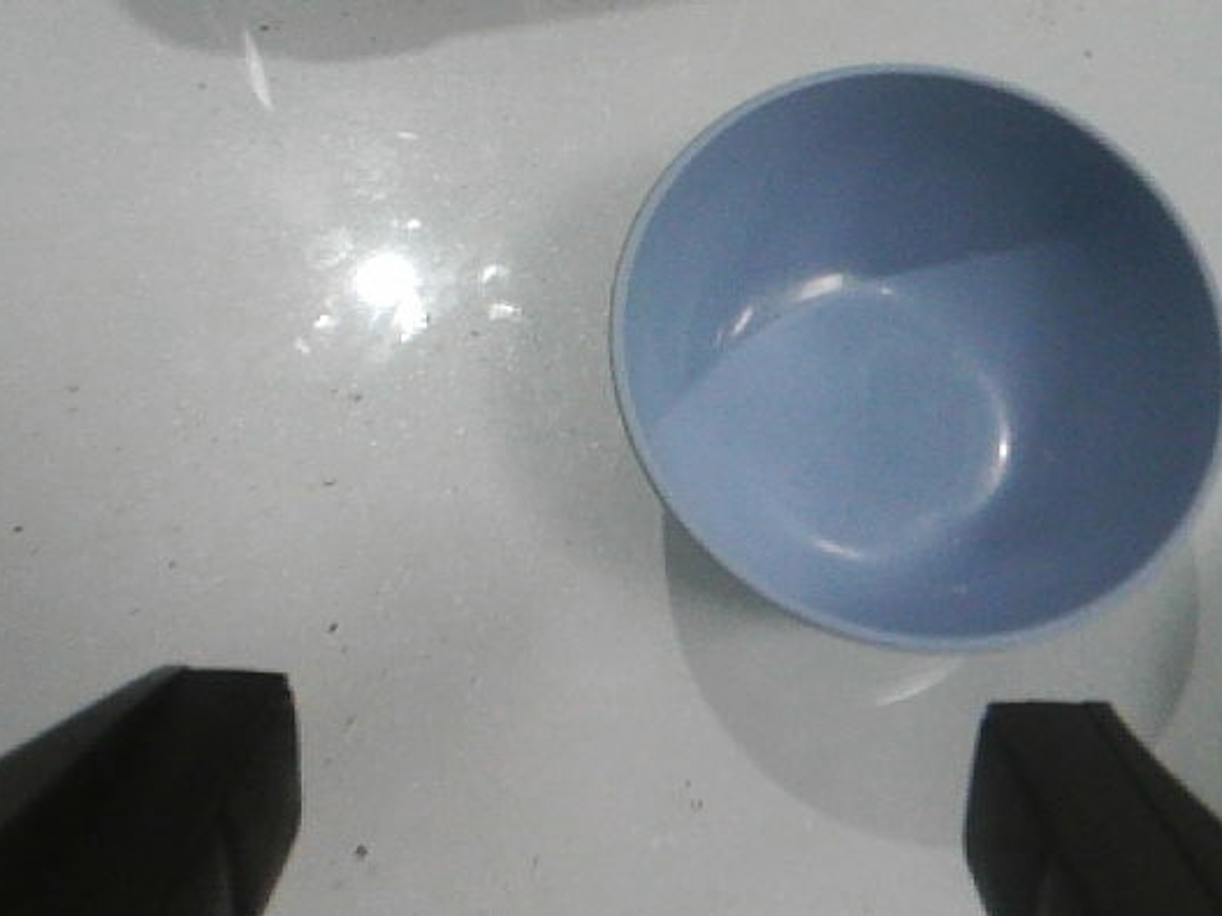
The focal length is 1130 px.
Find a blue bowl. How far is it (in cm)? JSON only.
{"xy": [919, 353], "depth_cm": 29.9}
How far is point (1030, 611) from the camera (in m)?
0.240
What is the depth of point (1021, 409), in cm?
29.3
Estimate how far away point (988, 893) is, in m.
0.104
